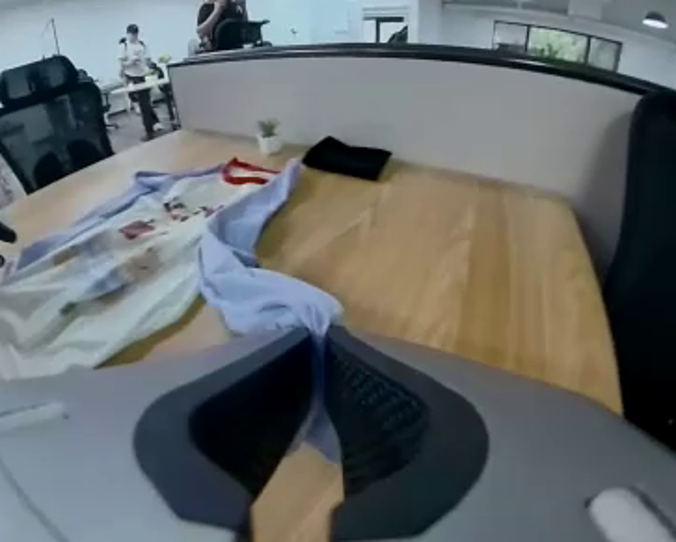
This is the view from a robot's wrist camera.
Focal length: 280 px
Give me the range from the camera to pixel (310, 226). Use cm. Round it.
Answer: 44 centimetres.
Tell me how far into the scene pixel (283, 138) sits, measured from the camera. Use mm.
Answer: 729 millimetres.
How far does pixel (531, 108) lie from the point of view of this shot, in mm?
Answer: 427 millimetres.
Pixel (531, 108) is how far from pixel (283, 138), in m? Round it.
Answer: 0.62 metres.
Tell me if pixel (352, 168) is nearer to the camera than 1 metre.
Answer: Yes.
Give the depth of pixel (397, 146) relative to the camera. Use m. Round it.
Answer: 0.60 metres.
